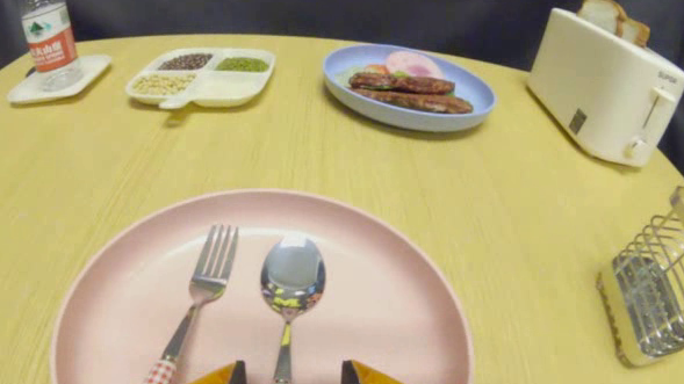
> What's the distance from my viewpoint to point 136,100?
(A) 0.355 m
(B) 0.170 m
A
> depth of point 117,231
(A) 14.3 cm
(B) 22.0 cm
B
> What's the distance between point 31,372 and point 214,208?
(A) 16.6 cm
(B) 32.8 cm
A
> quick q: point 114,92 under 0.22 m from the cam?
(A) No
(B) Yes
A
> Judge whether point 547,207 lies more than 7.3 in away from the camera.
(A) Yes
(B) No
A
